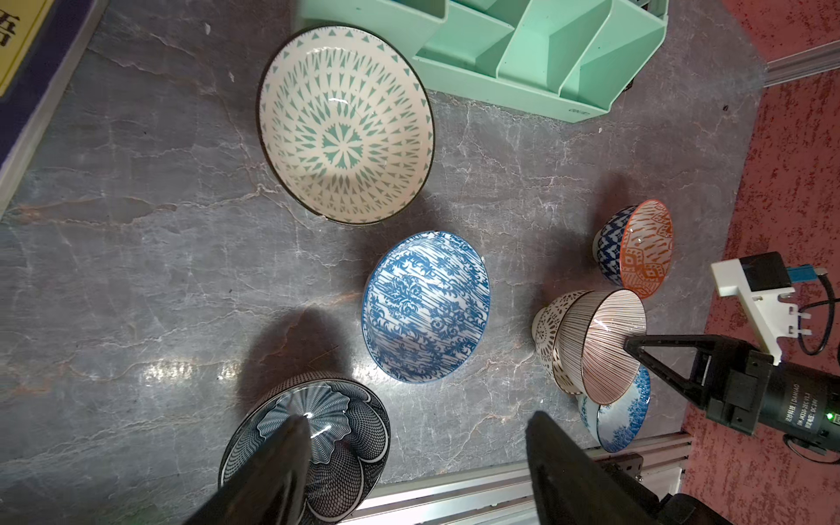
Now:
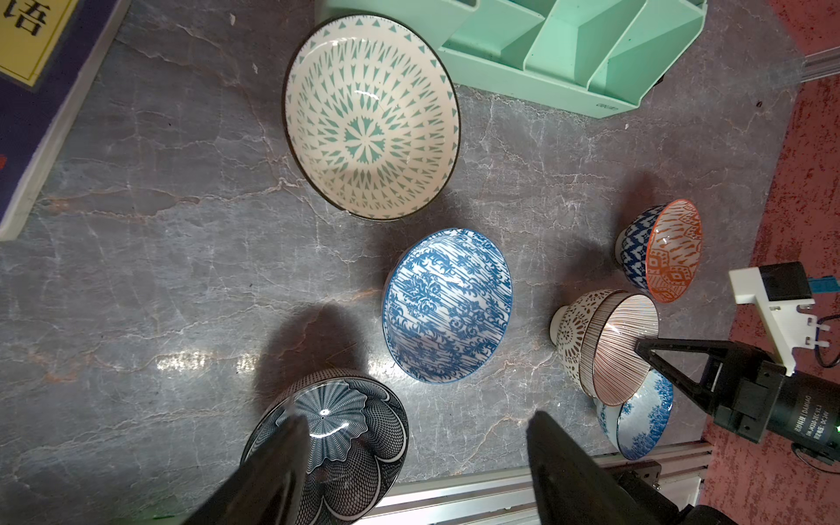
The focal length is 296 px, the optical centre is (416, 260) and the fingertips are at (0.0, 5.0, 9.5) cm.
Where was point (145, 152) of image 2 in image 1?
[120, 160]
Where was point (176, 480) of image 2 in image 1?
[156, 489]
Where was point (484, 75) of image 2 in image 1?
[459, 82]
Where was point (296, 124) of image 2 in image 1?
[272, 132]
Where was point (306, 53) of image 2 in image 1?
[280, 63]
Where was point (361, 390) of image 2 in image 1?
[343, 392]
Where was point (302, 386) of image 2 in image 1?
[283, 390]
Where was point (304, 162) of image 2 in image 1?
[280, 168]
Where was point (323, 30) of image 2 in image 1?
[296, 40]
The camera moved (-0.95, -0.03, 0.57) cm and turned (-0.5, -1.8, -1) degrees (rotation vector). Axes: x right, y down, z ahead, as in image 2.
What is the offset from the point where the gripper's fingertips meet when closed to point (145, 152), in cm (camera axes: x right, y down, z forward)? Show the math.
Same point in image 1: (120, 160)
Lens distortion: small
With the camera's turn undone = (120, 160) rotated by (0.5, 1.8, 1) degrees = (139, 155)
Parallax in x = 139 - 145 = -6 px, too small to triangulate
Depth ≈ 18.8 cm
Right of the camera ≈ -17.3 cm
Down from the camera ≈ -6.5 cm
From the fingertips = (right, down, depth) - fingertips = (-17.3, -6.5, 18.8) - (0.0, 5.0, 9.5) = (-17.3, -11.5, 9.3) cm
Between the fingers? no
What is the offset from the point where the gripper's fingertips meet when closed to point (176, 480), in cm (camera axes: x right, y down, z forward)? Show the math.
Same point in image 1: (156, 489)
Lens distortion: small
With the camera's turn undone = (156, 489) rotated by (0.5, 1.8, 1) degrees = (170, 475)
Parallax in x = 170 - 176 = -6 px, too small to triangulate
Depth ≈ 21.8 cm
Right of the camera ≈ -17.8 cm
Down from the camera ≈ 15.3 cm
From the fingertips = (right, down, depth) - fingertips = (-17.8, 15.3, 21.8) - (0.0, 5.0, 9.5) = (-17.8, 10.3, 12.3) cm
Between the fingers? no
